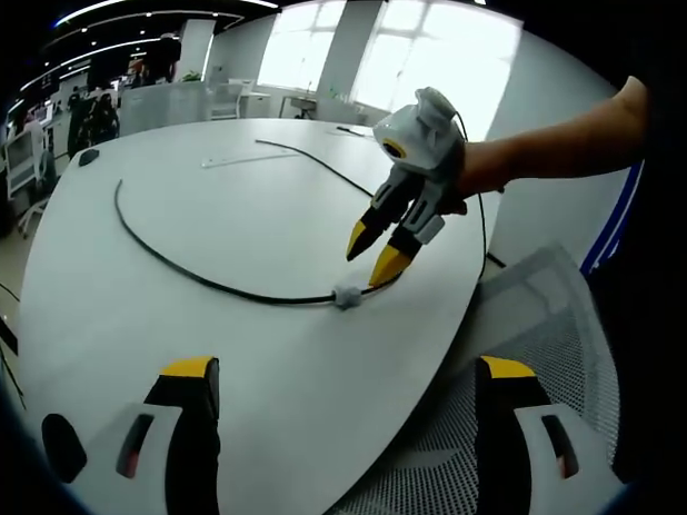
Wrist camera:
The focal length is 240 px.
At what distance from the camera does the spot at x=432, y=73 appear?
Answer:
199.2 centimetres.
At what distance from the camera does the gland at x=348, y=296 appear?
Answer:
25.9 centimetres.
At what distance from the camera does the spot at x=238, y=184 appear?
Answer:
42.2 centimetres.
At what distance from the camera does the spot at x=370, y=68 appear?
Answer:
243.5 centimetres.
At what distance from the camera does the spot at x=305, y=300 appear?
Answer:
25.0 centimetres.
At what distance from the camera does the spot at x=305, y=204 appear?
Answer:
42.4 centimetres.
